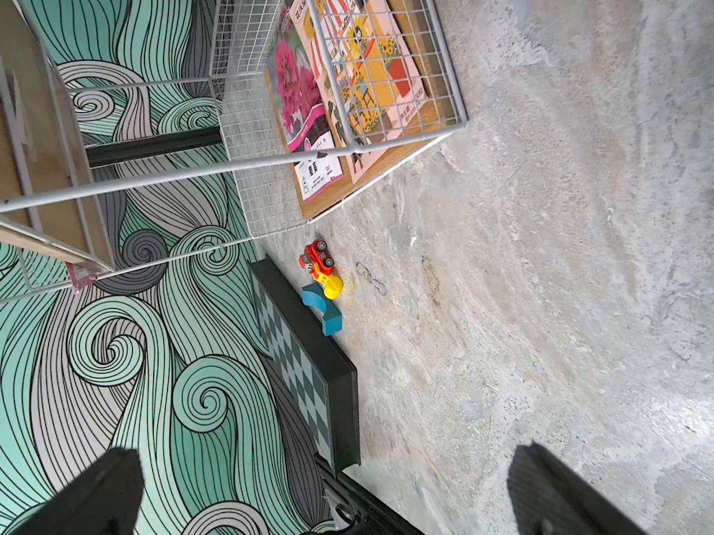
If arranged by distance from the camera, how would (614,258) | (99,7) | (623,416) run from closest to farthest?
(614,258), (623,416), (99,7)

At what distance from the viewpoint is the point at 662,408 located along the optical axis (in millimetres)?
197

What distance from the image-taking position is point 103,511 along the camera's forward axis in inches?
3.00

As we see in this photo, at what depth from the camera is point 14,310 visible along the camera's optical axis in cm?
68.2

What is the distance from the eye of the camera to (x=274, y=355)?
75.9 cm

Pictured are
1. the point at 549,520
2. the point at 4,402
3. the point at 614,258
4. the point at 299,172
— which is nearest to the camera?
the point at 549,520

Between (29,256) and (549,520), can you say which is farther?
(29,256)

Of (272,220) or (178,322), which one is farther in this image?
(178,322)

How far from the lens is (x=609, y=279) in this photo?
0.197m

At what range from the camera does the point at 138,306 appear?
77.1 centimetres

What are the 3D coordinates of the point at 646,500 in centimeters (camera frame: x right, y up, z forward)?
(14.4, -10.9, 21.8)

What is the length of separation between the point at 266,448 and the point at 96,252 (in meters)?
0.644

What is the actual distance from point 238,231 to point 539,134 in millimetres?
772

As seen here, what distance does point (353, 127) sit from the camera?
0.316 metres

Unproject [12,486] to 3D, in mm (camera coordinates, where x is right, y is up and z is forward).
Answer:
(-611, -363, 644)

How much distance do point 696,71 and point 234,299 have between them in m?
0.818

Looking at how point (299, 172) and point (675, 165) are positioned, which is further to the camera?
point (299, 172)

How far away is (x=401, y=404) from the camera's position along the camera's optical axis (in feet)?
1.383

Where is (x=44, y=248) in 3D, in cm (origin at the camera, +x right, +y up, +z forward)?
(-18.4, 1.1, 20.9)

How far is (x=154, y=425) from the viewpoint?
29.52 inches

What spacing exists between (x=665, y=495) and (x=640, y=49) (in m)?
0.192

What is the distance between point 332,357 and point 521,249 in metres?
0.338

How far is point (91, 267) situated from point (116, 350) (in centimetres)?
52.3
